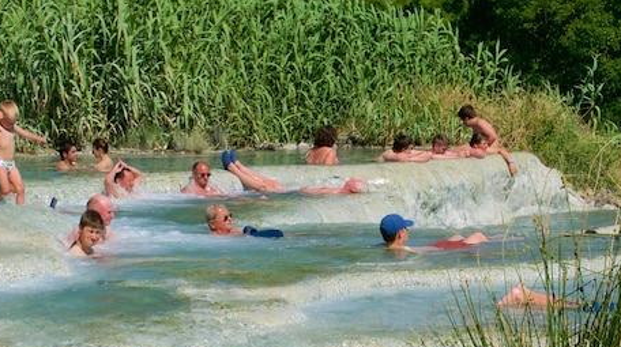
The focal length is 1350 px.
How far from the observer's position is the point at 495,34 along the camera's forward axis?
28516 mm

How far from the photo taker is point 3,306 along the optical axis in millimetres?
8777

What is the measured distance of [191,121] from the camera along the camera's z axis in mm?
18896

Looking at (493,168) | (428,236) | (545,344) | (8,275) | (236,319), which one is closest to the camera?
(545,344)

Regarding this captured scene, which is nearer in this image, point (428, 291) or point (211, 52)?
point (428, 291)

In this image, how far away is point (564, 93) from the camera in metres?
27.1

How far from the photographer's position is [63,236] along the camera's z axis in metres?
11.8

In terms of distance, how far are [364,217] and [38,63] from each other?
556cm

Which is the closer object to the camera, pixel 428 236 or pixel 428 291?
pixel 428 291

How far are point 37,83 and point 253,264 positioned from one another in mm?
8079

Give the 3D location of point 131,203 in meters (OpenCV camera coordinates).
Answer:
(-1.89, 0.32, 14.30)

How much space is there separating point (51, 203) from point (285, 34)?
715 cm

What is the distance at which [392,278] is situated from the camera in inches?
393

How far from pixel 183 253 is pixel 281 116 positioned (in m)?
8.44

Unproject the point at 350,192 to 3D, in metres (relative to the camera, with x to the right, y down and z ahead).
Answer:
(0.44, 0.21, 14.72)

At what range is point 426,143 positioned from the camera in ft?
62.8

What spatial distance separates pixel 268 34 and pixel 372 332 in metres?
11.8

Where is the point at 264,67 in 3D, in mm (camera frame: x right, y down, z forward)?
(-647, -1511, 19427)

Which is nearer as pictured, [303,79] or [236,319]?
[236,319]

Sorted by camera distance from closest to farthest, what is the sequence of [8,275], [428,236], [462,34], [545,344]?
[545,344] → [8,275] → [428,236] → [462,34]

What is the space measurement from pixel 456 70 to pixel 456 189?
512 cm

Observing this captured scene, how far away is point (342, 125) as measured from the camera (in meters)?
20.0

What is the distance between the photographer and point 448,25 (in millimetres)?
21491
